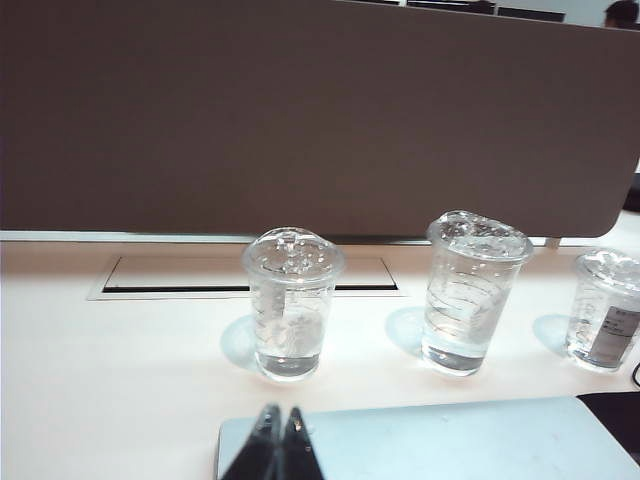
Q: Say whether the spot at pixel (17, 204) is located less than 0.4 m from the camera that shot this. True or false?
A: False.
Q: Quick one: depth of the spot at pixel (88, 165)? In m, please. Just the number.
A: 0.607
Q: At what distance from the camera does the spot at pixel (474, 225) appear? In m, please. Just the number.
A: 0.450
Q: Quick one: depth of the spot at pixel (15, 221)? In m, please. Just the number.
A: 0.630
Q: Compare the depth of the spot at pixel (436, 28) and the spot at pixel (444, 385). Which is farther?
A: spot at pixel (436, 28)
